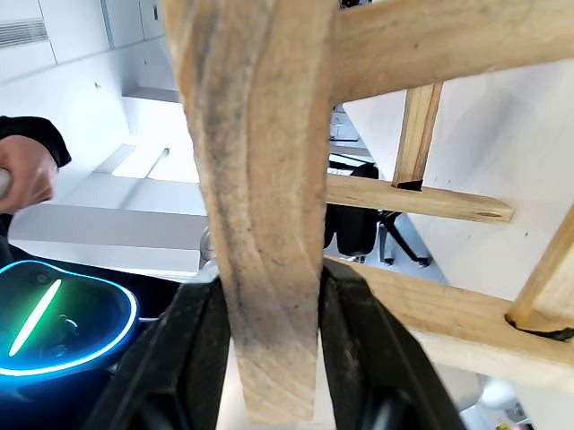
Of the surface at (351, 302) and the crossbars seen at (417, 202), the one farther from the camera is the crossbars seen at (417, 202).
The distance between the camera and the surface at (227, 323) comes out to eight centimetres.
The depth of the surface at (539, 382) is eleven centimetres.
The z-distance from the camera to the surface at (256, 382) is ten centimetres.
